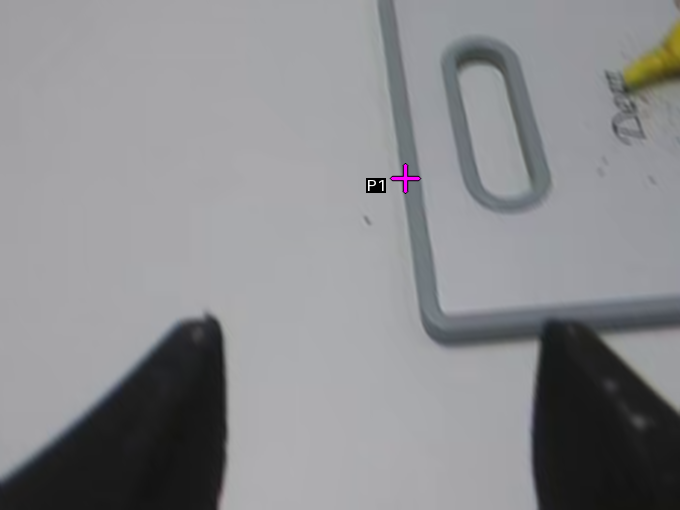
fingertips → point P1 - 30.6 centimeters
